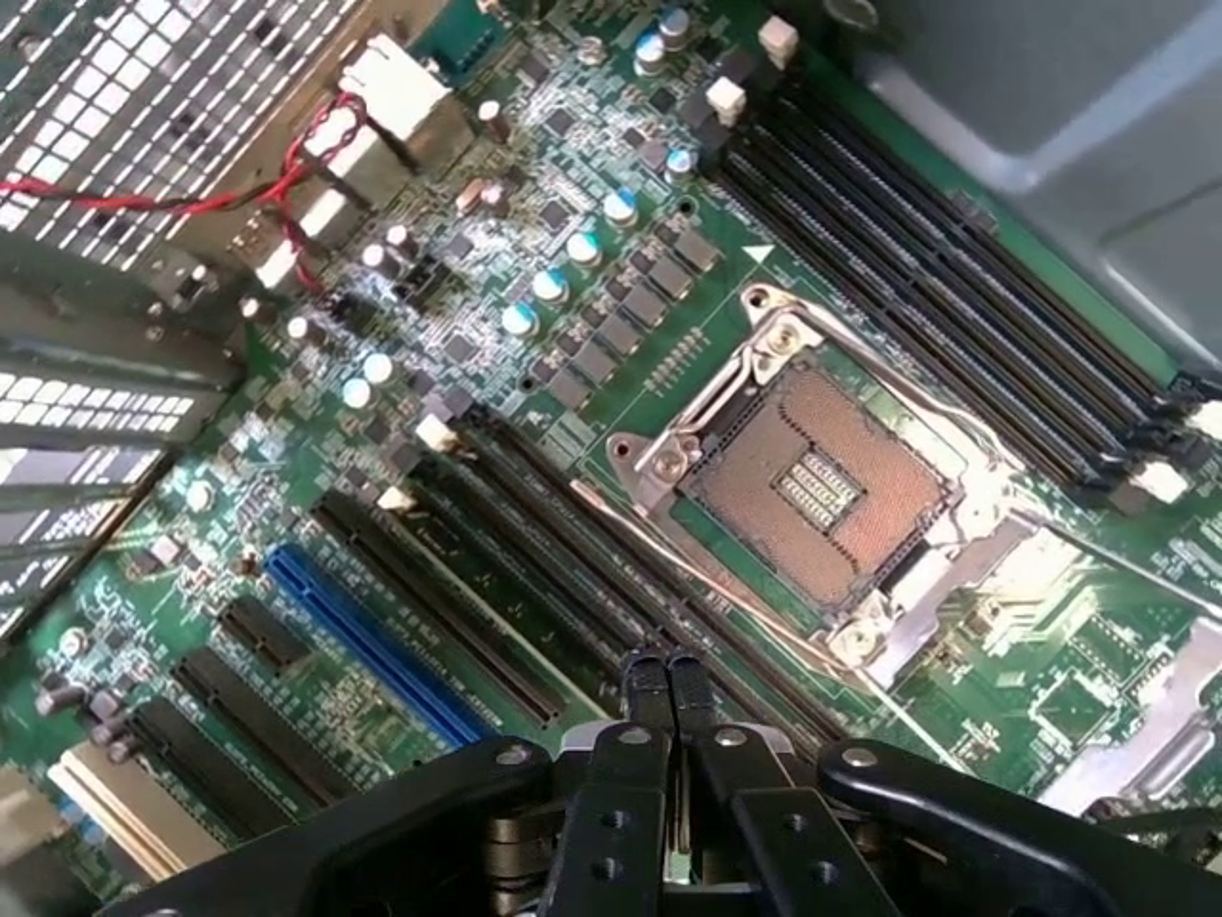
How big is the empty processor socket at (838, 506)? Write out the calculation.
Real span ~ 5.8 cm
Endpoints: (735, 417), (898, 558)
Span in pixels = sqrt((898 - 735)**2 + (558 - 417)**2) = 216 px
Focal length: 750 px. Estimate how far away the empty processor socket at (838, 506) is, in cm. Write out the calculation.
Depth = focal length * real span / span in pixels = 750 * 5.8 / 216 = 20.1 cm
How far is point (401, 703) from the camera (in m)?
0.215
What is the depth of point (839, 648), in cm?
20.1
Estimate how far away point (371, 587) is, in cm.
21.6
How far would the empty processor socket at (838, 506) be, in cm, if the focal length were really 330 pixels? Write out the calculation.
Depth = focal length * real span / span in pixels = 330 * 5.8 / 216 = 8.9 cm
